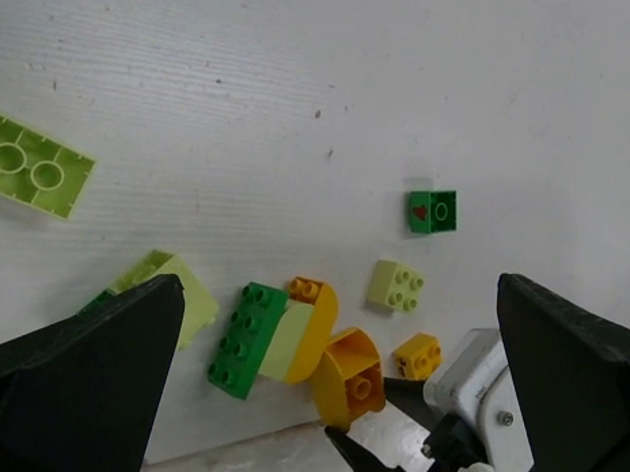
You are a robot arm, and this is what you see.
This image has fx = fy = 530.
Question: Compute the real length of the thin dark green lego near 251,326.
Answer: Around 2.4 in

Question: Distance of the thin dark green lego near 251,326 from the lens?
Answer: Around 11.6 in

